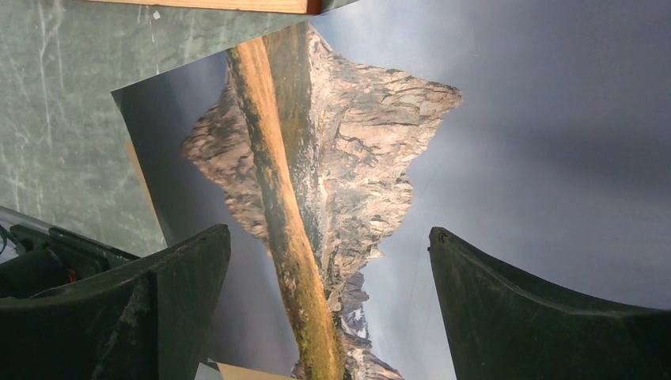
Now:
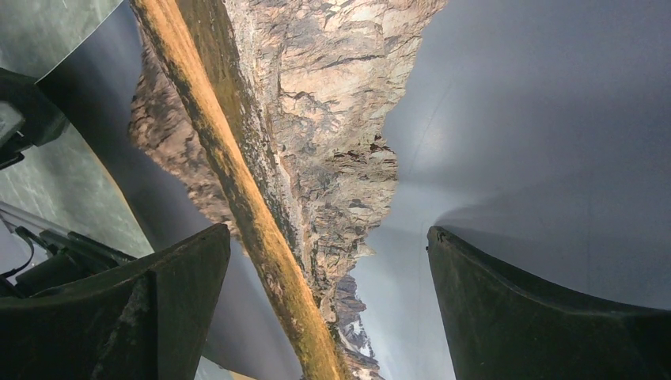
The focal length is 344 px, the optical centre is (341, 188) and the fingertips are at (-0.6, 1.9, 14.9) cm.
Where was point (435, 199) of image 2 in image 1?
[436, 219]
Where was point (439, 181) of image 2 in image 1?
[439, 207]
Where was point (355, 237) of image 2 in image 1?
[371, 242]
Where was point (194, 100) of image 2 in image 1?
[259, 129]
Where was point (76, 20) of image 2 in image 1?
[159, 52]
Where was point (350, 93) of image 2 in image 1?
[390, 144]
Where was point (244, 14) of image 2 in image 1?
[324, 81]
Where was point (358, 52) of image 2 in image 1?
[401, 120]
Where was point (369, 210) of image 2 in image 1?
[386, 223]
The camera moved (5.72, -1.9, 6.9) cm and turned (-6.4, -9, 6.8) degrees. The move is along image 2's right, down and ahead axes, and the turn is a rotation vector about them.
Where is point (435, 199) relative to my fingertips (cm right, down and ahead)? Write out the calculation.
In image 1: (436, 219)
Lens distortion: small
With the camera's turn undone = (436, 219) rotated by (6.4, 9, -6.8) degrees = (498, 166)
Disparity in x = 498 - 435 = 63 px
Pixels from centre = 498 - 341 = 157 px
Depth = (focal length * move right - pixels from centre * move ahead) / disparity = (344 * 5.72 - 157 * 6.9) / 63 = (1967.68 - 1083.3) / 63 = 884.38 / 63 = 14.0 cm
Right of the camera = (x - centre x) * depth / focal length = (435 - 341) * 14.0 / 344 = 3.8 cm
Down from the camera = (y - centre y) * depth / focal length = (199 - 188) * 14.0 / 344 = 0.4 cm
Offset = (right, down, depth) - fingertips = (3.8, 0.4, 14.0) - (-0.6, 1.9, 14.9) = (4.4, -1.5, -0.9) cm
Would closing now pinch that exact spot? maybe
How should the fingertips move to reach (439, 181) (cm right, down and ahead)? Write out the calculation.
In image 1: (439, 207)
Lens distortion: small
With the camera's turn undone = (439, 207) rotated by (6.4, 9, -6.8) degrees = (500, 153)
Disparity in x = 500 - 439 = 61 px
Pixels from centre = 500 - 341 = 159 px
Depth = (focal length * move right - pixels from centre * move ahead) / disparity = (344 * 5.72 - 159 * 6.9) / 61 = (1967.68 - 1097.1) / 61 = 870.58 / 61 = 14.3 cm
Right of the camera = (x - centre x) * depth / focal length = (439 - 341) * 14.3 / 344 = 4.1 cm
Down from the camera = (y - centre y) * depth / focal length = (181 - 188) * 14.3 / 344 = -0.3 cm
Offset = (right, down, depth) - fingertips = (4.1, -0.3, 14.3) - (-0.6, 1.9, 14.9) = (4.7, -2.2, -0.6) cm
Would closing now pinch that exact spot? no
